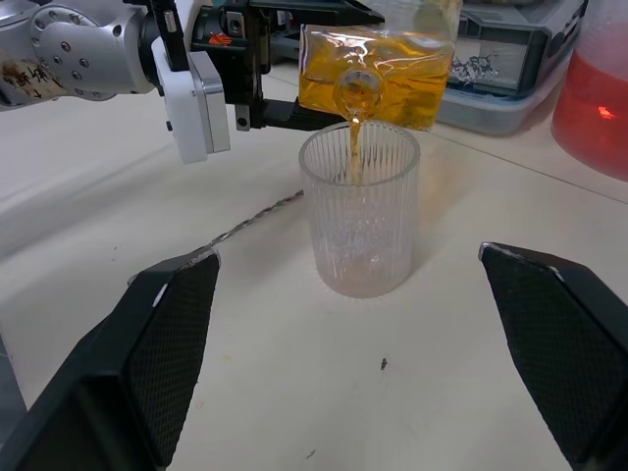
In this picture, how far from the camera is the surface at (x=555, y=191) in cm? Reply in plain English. The scene depth at the surface at (x=555, y=191) is 31.1 cm.
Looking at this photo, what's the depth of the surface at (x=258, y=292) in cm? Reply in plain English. The camera is separated from the surface at (x=258, y=292) by 26.7 cm.
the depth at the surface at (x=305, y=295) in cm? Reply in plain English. Along the camera's viewing axis, the surface at (x=305, y=295) is 26.2 cm out.
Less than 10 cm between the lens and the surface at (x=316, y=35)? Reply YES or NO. NO.
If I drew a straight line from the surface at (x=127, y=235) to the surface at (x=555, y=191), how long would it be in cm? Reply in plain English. The actual distance between the surface at (x=127, y=235) and the surface at (x=555, y=191) is close to 35.7 cm.
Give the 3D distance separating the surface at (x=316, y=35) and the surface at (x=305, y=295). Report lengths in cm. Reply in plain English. A string stretched from the surface at (x=316, y=35) to the surface at (x=305, y=295) would measure 16.2 cm.
